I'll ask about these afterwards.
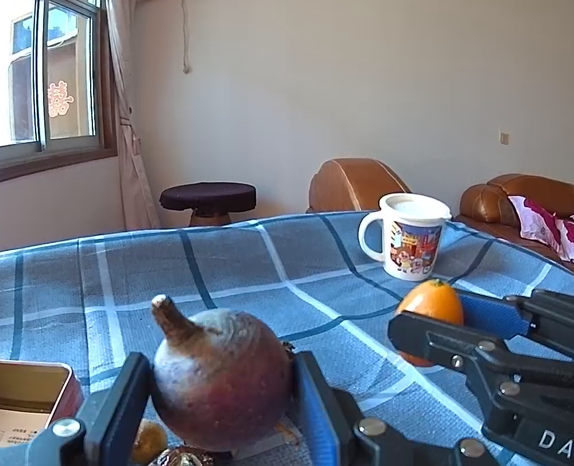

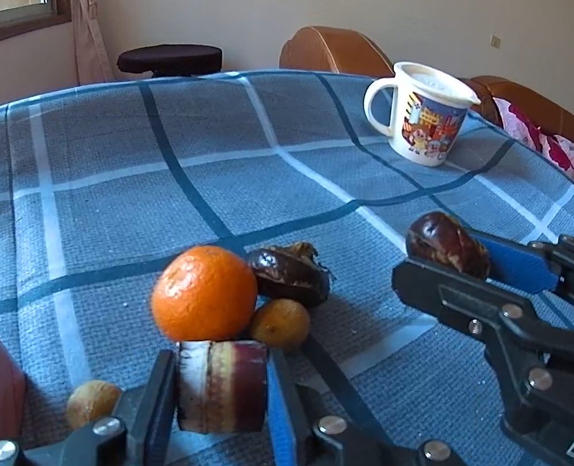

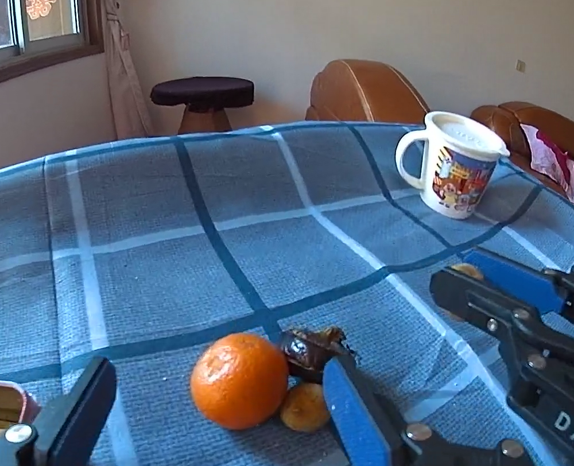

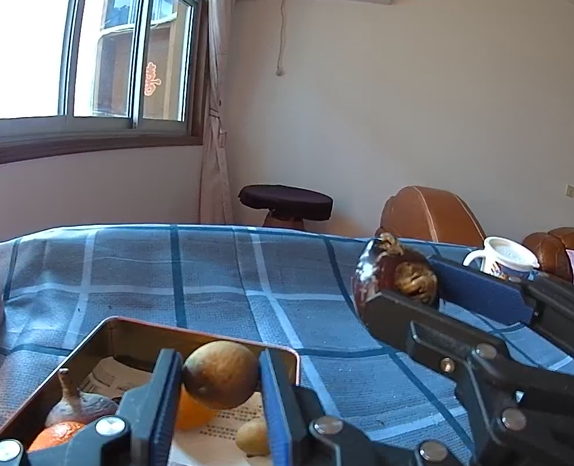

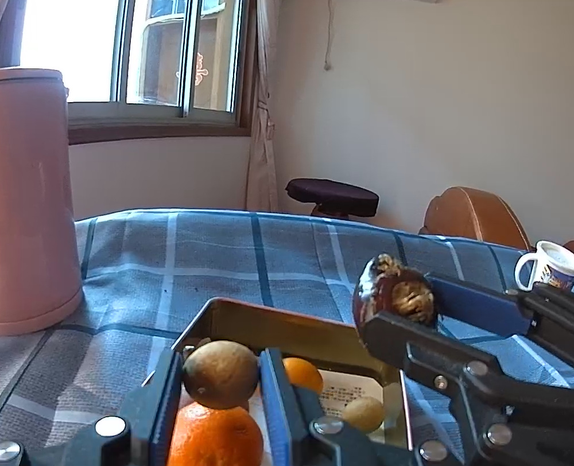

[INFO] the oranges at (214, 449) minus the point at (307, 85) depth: -93.5 inches
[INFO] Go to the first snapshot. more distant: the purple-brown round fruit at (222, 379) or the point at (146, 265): The point at (146, 265)
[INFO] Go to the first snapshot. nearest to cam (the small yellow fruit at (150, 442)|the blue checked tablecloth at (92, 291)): The small yellow fruit
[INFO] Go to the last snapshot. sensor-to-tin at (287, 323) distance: 10.6 inches
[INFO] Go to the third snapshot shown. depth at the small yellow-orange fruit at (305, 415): 5.9 inches
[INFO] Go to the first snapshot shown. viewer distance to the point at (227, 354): 3.8 inches
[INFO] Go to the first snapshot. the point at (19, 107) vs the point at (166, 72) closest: The point at (19, 107)
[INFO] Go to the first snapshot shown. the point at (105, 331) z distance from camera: 11.1 inches
